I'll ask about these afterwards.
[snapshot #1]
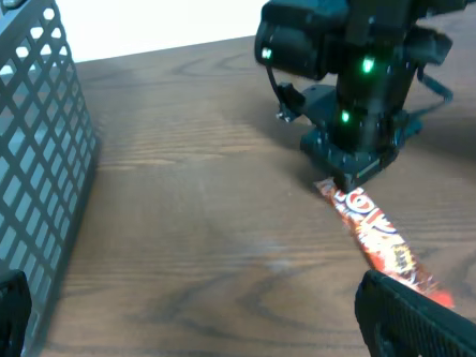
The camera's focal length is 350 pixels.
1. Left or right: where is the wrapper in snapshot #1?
right
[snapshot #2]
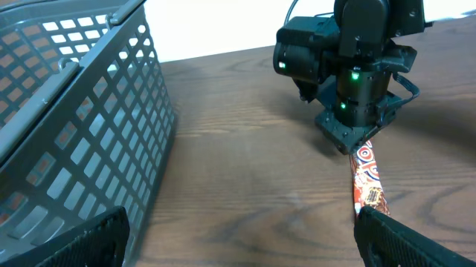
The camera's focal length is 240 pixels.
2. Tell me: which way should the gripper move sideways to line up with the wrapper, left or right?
right
